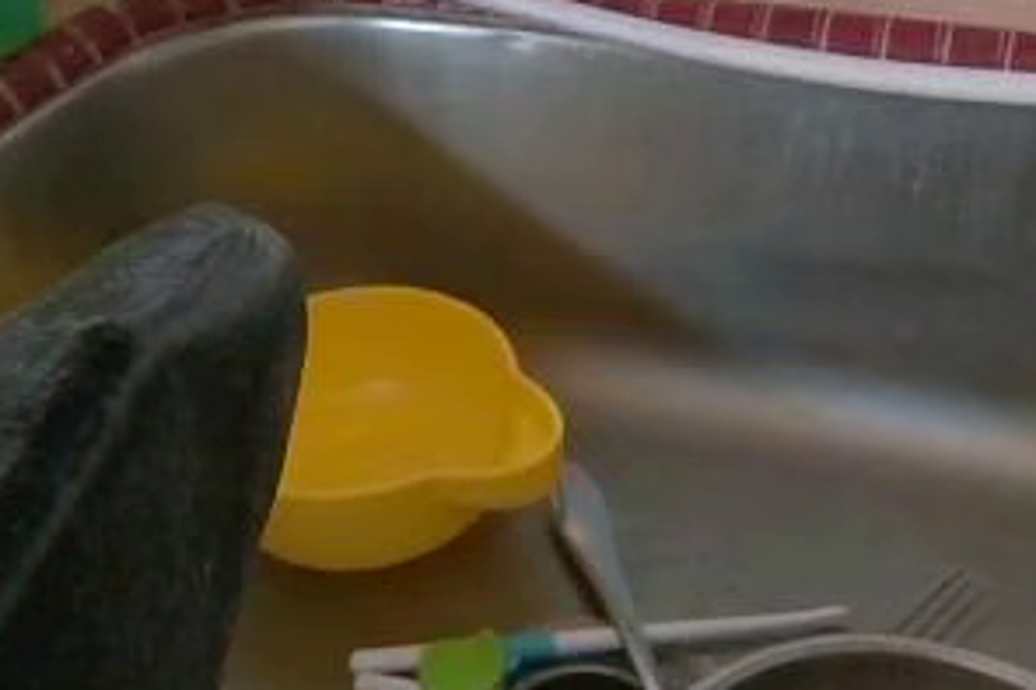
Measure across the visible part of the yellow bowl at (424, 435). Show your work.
Physical size ≈ 9.1 cm
Endpoints: (399, 563), (451, 299)
Size in the image = √((451 - 399)² + (563 - 299)²) = 269 px
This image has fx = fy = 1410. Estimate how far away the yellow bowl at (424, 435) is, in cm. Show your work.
Distance from the camera = focal length · physical size / size in the image = 1410 · 9.1 / 269 = 47.7 cm
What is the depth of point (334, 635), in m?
0.430
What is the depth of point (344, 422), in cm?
47.6
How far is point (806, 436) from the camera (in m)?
0.492
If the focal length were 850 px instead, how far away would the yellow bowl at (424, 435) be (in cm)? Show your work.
Distance from the camera = focal length · physical size / size in the image = 850 · 9.1 / 269 = 28.8 cm
